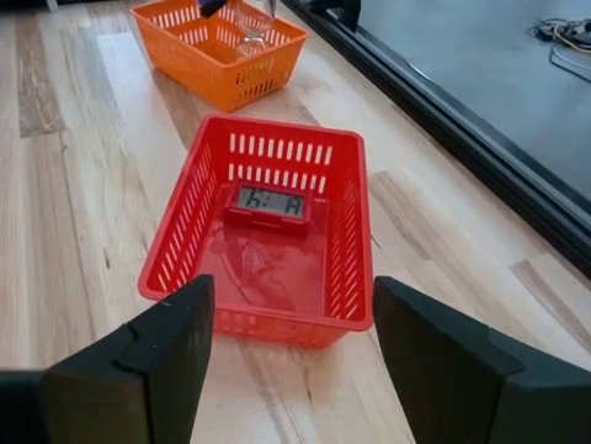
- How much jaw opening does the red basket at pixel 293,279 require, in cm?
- approximately 11 cm
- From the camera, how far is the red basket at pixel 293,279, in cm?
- approximately 26 cm
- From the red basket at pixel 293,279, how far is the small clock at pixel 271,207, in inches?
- approximately 2 in
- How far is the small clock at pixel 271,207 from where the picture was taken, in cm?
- approximately 29 cm
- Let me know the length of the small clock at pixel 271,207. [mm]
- approximately 60 mm
